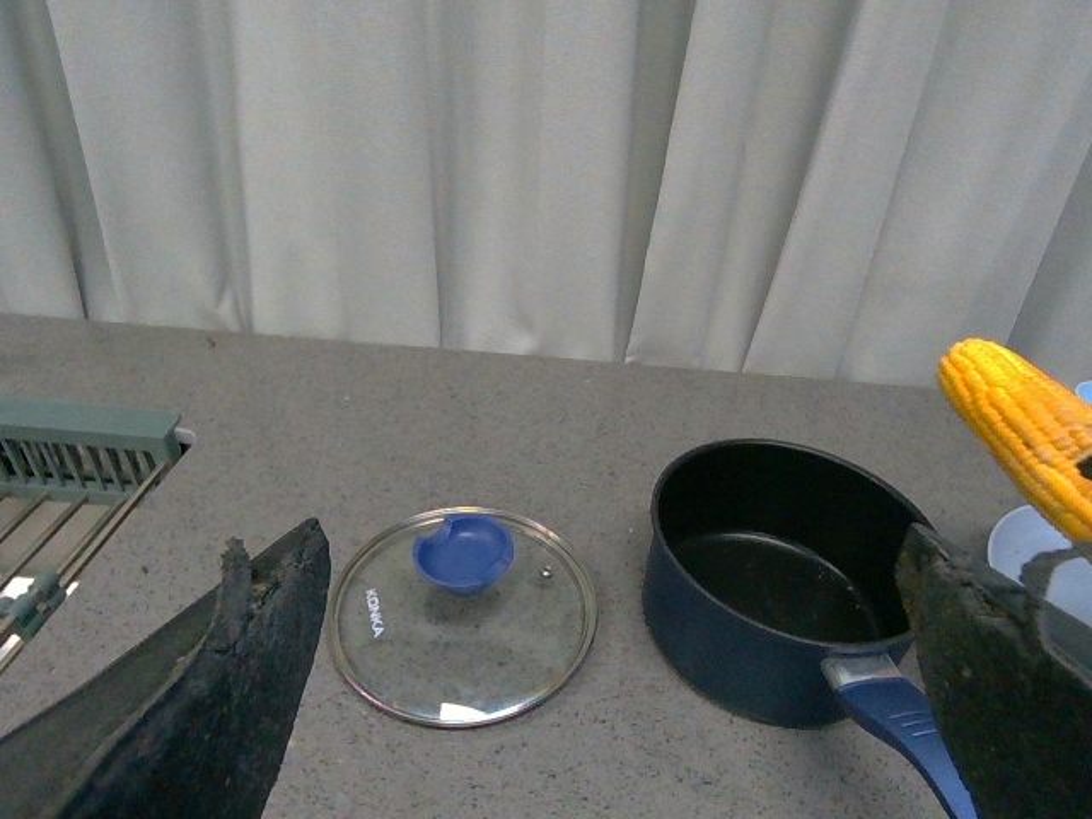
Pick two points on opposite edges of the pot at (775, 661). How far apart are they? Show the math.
Physical size ≈ 16.1 cm
Edges: (779, 726), (892, 488)
Apparent size = sqrt((892 - 779)^2 + (726 - 488)^2) = 263 px
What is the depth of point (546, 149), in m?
0.610
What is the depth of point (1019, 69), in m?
0.556
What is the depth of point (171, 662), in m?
0.068
